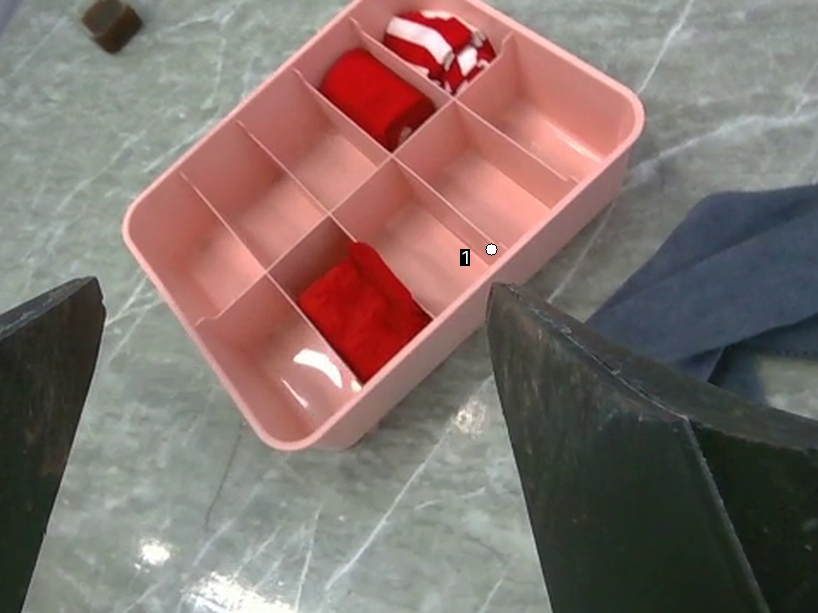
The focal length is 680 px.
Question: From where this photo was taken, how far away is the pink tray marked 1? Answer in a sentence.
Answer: The pink tray marked 1 has a depth from the camera of 0.429m.

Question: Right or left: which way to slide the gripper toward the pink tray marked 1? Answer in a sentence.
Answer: To line up with the pink tray marked 1, the gripper must shift right.

